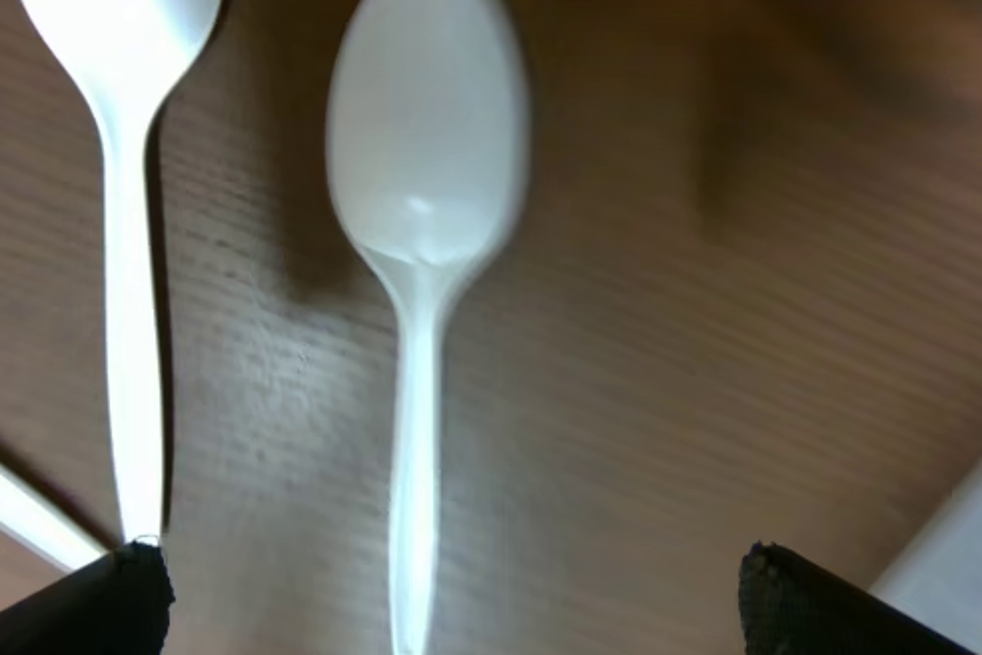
**Measure the gap from the fingertips to the spoon at 426,120. [cm] Reply in plain English.**
Around 8.5 cm to the spoon at 426,120.

